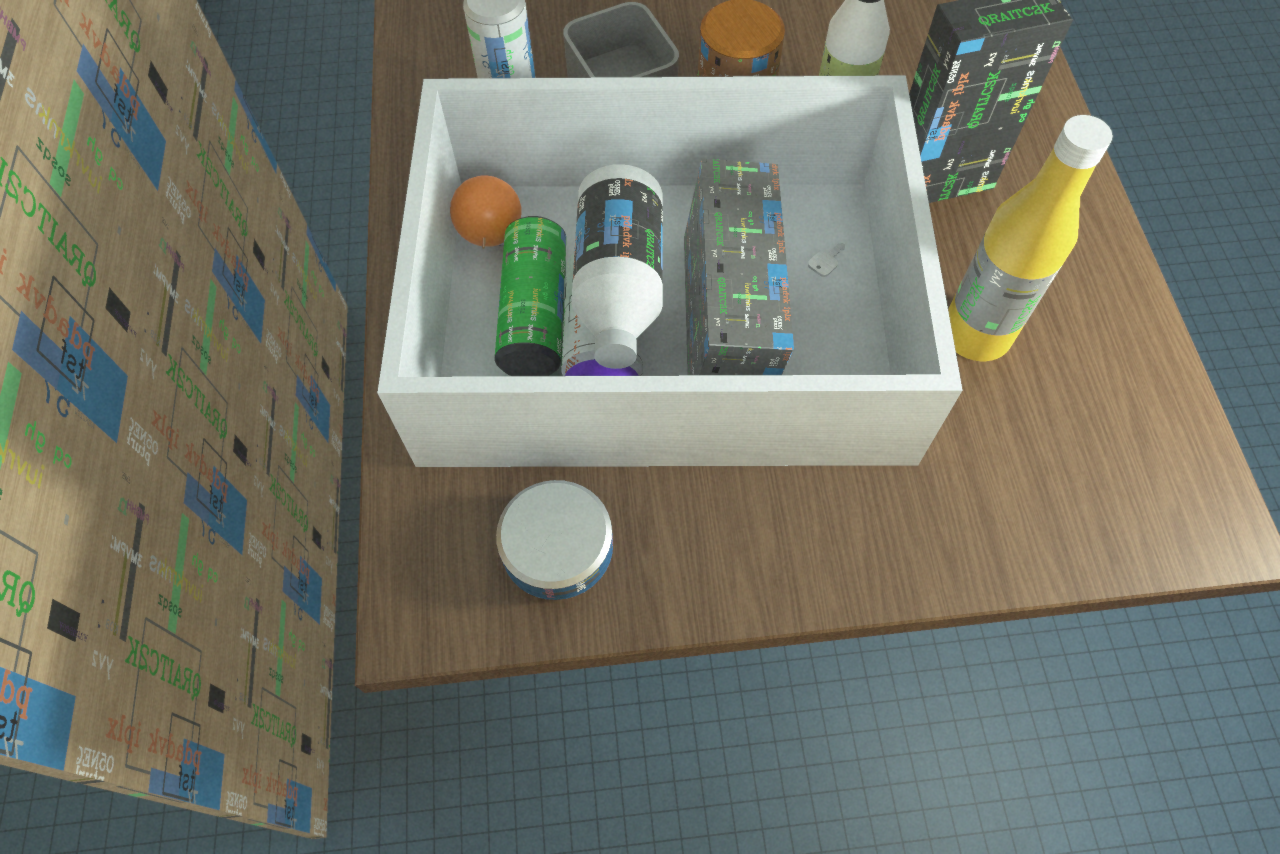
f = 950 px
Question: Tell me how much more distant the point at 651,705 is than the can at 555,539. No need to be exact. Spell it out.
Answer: thirty-two inches

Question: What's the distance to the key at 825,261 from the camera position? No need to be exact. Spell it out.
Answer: thirty-three inches

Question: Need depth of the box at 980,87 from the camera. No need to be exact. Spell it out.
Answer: thirty inches

